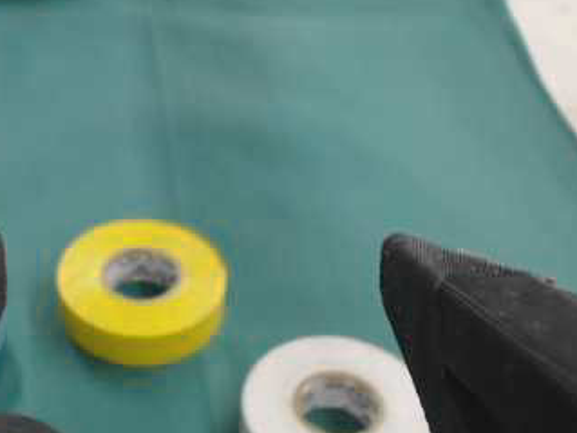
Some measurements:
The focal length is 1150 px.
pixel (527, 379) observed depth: 5 inches.
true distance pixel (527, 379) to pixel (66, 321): 16 inches.
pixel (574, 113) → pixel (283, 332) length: 70 inches.
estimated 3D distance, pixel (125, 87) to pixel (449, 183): 7 inches.
